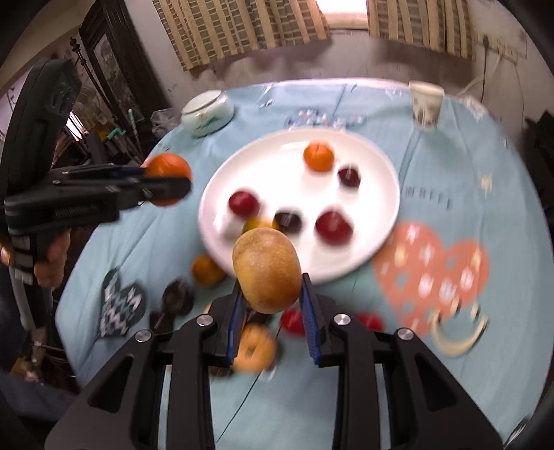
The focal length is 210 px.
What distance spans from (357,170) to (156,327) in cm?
31.4

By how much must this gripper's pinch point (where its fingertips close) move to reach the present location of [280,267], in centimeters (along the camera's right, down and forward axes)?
(0.2, -1.8, -3.4)

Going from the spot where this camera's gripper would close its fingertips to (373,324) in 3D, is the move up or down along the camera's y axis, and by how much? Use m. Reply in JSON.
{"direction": "down", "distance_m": 0.047}

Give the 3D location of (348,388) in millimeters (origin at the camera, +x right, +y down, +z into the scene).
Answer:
(21, 46, 45)

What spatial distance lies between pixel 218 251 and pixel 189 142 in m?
0.384

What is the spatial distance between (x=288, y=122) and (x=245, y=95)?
0.277 metres

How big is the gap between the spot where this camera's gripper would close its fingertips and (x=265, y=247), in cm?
4.0

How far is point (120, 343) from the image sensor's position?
0.710ft

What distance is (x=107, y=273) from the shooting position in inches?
11.45

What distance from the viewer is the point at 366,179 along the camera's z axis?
0.257 metres

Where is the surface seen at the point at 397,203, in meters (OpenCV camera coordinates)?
(0.131, -0.025, 0.200)

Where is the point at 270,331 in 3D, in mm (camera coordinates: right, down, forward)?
(-3, 106, 195)

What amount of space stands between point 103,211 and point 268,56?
117.5 centimetres

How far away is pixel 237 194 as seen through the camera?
0.843 feet

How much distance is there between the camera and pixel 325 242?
0.212 metres

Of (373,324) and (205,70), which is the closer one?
(373,324)

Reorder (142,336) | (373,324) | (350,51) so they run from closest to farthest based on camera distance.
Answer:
(142,336), (373,324), (350,51)

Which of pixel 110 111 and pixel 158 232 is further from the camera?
pixel 110 111

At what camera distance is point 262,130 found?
1.356ft

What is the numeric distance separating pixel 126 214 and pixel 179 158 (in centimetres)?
32.9

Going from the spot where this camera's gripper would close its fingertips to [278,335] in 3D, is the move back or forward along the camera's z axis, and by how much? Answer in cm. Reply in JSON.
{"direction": "forward", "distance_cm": 6.4}

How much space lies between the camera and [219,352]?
6.5 cm

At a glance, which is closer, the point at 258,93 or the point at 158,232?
the point at 158,232

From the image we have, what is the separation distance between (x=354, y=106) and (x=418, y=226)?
30.8cm

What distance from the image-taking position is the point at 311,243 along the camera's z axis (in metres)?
0.234

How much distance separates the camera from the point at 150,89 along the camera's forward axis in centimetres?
115.2

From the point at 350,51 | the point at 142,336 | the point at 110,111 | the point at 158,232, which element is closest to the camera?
the point at 142,336
